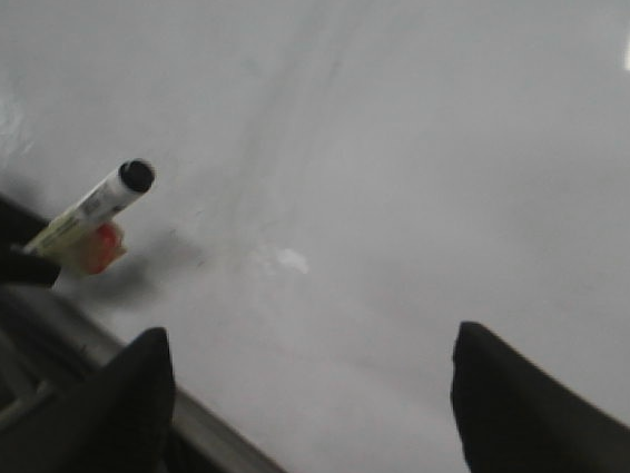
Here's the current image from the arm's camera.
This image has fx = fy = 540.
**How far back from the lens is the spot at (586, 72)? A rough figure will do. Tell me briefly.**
0.23 m.

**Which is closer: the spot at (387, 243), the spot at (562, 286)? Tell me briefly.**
It's the spot at (562, 286).

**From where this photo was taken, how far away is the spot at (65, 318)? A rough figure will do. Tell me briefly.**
0.35 m, roughly.

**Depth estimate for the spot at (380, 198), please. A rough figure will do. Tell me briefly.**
Depth: 0.26 m.

